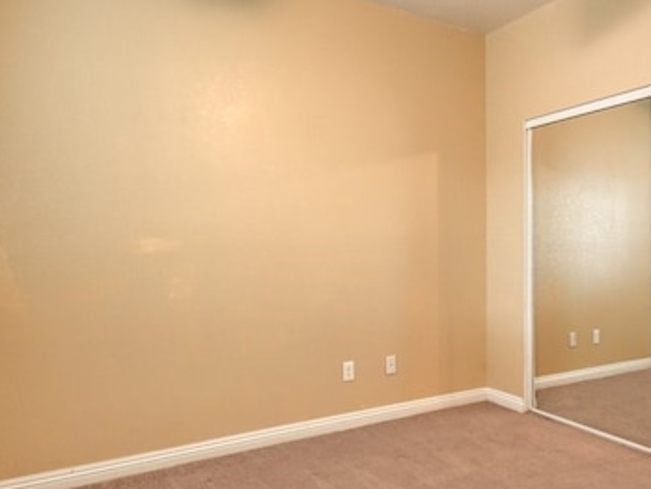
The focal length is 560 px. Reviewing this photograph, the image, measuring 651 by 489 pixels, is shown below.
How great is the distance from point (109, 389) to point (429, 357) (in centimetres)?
203

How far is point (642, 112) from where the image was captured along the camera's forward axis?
9.80 feet

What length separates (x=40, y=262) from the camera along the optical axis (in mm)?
2833

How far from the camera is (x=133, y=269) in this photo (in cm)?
301

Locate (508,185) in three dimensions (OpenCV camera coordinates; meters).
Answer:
(1.33, -0.43, 3.90)

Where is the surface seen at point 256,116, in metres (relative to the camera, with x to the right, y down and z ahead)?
(-0.38, -0.74, 3.30)

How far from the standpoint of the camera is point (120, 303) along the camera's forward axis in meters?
2.99

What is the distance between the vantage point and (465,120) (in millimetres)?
4020

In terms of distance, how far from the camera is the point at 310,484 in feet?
9.11

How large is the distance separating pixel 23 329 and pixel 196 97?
144 centimetres

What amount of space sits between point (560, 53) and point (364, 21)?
129cm

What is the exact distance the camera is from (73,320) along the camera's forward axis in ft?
9.50

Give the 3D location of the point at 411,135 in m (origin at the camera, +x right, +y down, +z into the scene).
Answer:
(0.61, -0.76, 3.80)

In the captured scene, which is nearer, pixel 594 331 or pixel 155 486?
pixel 155 486

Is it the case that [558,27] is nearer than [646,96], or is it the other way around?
[646,96]

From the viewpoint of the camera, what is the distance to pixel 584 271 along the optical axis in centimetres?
363

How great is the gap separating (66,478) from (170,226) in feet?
4.33

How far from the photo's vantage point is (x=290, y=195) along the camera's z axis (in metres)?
3.39

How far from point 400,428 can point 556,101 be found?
235 centimetres

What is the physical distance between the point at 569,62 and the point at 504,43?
2.16 ft
